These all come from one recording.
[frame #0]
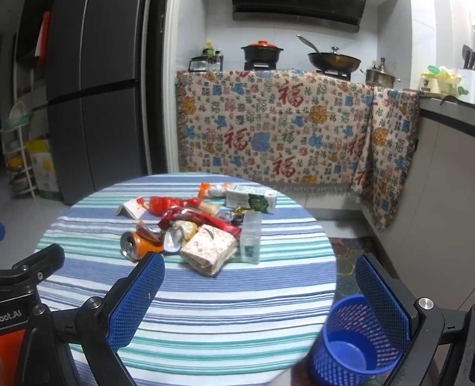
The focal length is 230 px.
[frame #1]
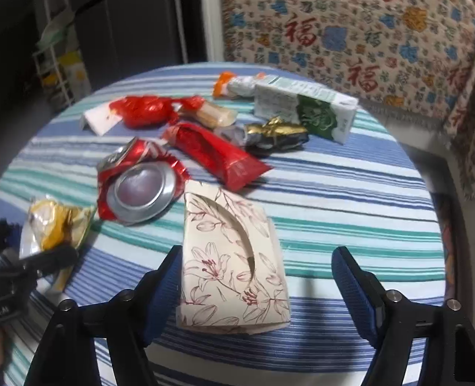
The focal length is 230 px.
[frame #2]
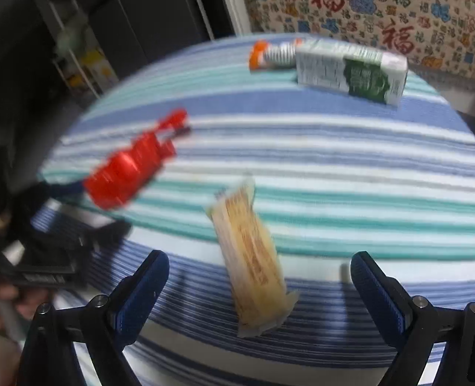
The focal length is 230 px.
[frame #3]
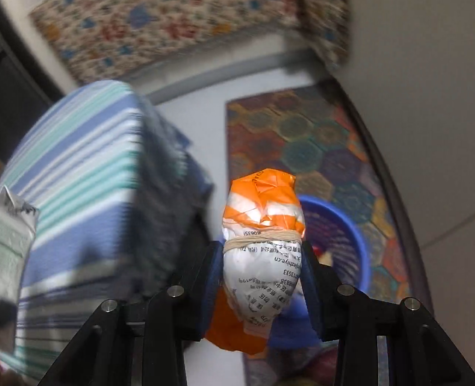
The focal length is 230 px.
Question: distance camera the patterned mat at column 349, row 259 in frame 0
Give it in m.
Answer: Looks like 0.978 m.

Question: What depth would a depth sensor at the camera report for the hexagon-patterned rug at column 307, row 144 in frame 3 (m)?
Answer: It's about 0.701 m away.

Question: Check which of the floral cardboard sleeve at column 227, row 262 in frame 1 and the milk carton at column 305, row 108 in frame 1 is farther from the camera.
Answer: The milk carton is farther.

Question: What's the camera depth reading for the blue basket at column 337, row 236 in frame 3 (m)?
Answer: Around 0.387 m.

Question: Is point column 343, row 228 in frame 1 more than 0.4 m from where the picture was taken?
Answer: no

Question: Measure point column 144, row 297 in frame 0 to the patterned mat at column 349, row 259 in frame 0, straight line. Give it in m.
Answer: ~1.099 m

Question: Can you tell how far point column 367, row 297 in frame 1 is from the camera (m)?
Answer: Roughly 0.067 m from the viewpoint.

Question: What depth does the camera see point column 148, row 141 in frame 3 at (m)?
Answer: About 0.286 m from the camera.

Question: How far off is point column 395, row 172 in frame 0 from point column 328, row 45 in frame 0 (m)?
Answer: Estimated: 1.073 m.

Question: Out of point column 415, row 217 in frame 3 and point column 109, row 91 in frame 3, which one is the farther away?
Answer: Point column 415, row 217 in frame 3, by depth.

